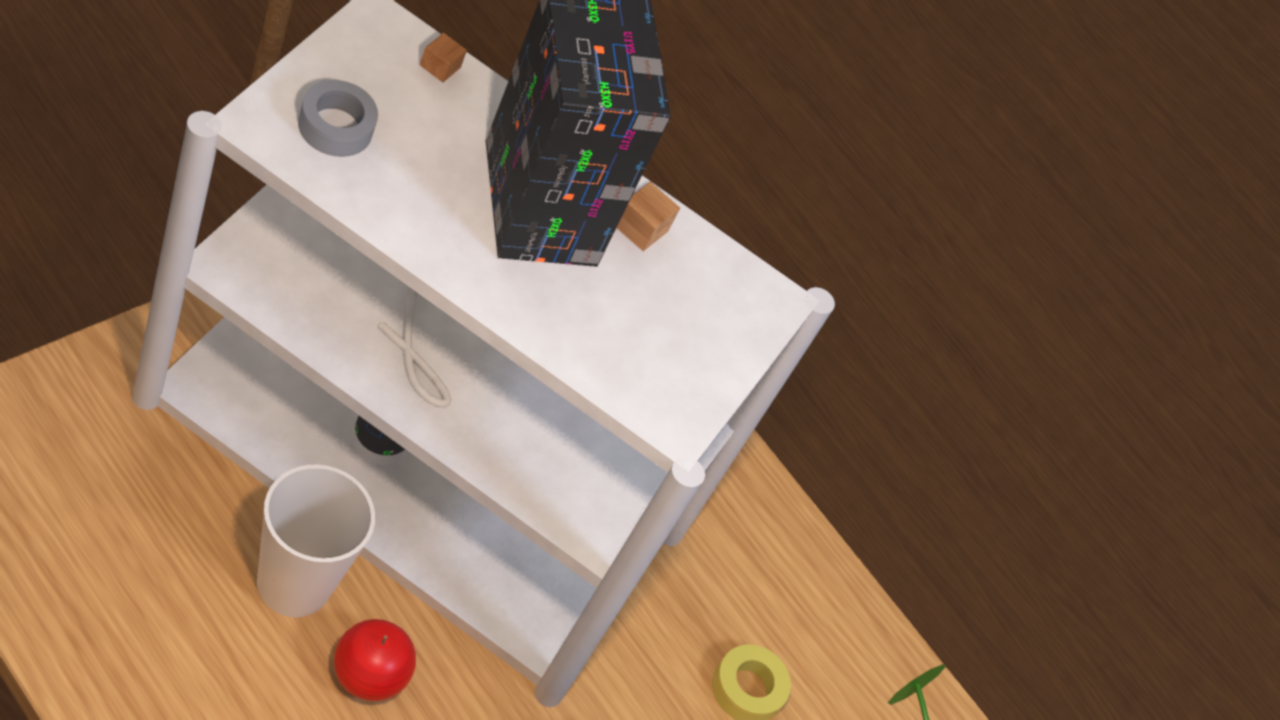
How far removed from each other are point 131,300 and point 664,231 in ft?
4.032

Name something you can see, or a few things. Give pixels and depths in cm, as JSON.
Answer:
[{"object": "cube", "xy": [443, 57], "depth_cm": 140.8}]

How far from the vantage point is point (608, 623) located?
145.0 cm

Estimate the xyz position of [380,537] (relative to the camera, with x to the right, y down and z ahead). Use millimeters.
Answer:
(-199, 136, 1579)

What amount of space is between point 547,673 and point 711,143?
4.840ft

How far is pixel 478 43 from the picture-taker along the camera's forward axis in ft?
9.400

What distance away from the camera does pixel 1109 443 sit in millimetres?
2809

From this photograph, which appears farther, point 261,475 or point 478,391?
point 261,475

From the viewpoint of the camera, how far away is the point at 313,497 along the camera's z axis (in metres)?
1.510

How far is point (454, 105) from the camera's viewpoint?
1.415m

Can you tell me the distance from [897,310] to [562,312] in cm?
153.7

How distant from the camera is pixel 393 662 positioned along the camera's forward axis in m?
1.481

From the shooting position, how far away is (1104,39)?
129.43 inches

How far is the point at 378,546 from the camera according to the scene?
1574 millimetres

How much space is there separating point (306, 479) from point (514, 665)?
21.9 cm

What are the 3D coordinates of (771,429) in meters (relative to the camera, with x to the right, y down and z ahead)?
(0.169, 0.089, 2.645)

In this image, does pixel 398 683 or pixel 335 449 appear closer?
pixel 398 683

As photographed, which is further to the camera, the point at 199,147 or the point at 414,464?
the point at 414,464
